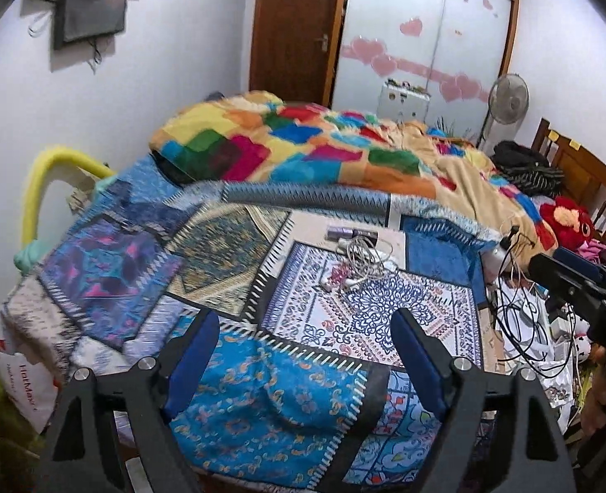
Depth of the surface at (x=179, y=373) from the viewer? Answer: 7.2 cm
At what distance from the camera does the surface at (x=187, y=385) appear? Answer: 7.6 cm
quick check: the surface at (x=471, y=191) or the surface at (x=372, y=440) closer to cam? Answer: the surface at (x=372, y=440)
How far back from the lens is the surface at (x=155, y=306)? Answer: 28.9 cm
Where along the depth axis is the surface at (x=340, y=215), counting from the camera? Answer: 52.6 cm
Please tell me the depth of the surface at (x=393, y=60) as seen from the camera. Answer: 147.3 cm
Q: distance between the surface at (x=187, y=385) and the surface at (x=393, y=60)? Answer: 215.9 cm
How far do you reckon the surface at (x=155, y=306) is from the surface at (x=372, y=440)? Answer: 31.9 cm
